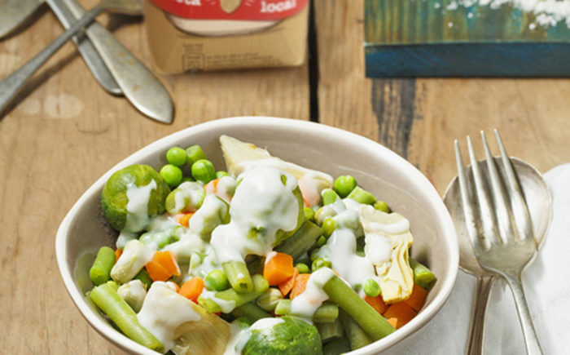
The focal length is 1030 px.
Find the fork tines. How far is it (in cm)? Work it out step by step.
Location: (492, 198)
Edges: (468, 136), (505, 242)
Span in the image = √((505 − 468)² + (242 − 136)²) = 112 px
Physical span ≈ 5.1 cm
Depth = focal length × physical span / span in the image = 1030 × 5.1 / 112 = 46.9 cm
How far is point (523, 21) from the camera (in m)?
0.567
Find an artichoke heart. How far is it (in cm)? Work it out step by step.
Location: (262, 157)
Edges: (220, 144), (331, 187)
Span in the image = √((331 − 220)² + (187 − 144)²) = 119 px
Physical span ≈ 5.0 cm
Depth = focal length × physical span / span in the image = 1030 × 5.0 / 119 = 43.3 cm
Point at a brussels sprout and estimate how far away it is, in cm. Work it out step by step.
Location: (121, 197)
Edges: (108, 221), (158, 173)
Span in the image = √((158 − 108)² + (221 − 173)²) = 69 px
Physical span ≈ 2.8 cm
Depth = focal length × physical span / span in the image = 1030 × 2.8 / 69 = 41.8 cm
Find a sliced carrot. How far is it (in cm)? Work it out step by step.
Location: (400, 313)
Edges: (384, 312), (417, 313)
Span in the image = √((417 − 384)² + (313 − 312)²) = 33 px
Physical span ≈ 1.3 cm
Depth = focal length × physical span / span in the image = 1030 × 1.3 / 33 = 40.6 cm
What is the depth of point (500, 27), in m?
0.568
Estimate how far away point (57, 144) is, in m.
0.530
